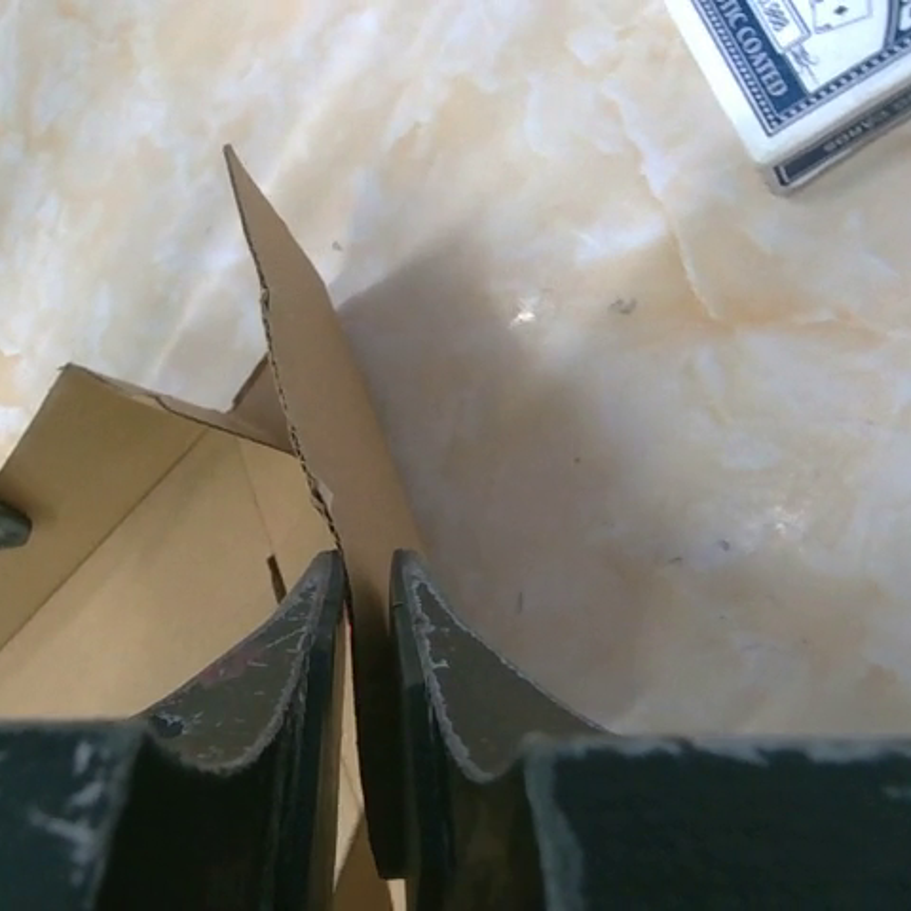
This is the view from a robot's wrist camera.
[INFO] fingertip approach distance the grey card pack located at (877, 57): 9 centimetres
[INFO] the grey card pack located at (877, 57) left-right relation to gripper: right
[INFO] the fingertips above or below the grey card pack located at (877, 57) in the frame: below
